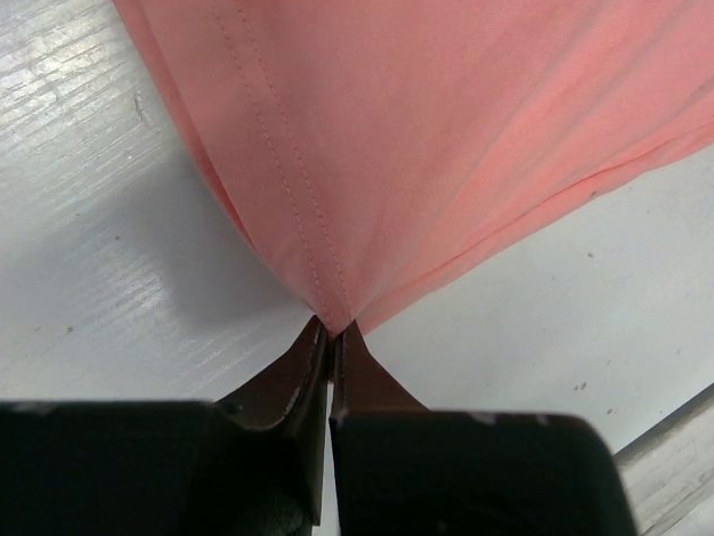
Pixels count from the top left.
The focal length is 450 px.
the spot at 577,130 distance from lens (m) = 0.171
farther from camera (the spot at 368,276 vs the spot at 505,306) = spot at 505,306
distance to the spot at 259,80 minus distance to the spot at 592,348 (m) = -0.116
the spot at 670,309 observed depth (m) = 0.251
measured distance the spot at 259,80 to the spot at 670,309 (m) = 0.252
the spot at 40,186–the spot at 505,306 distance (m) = 0.183
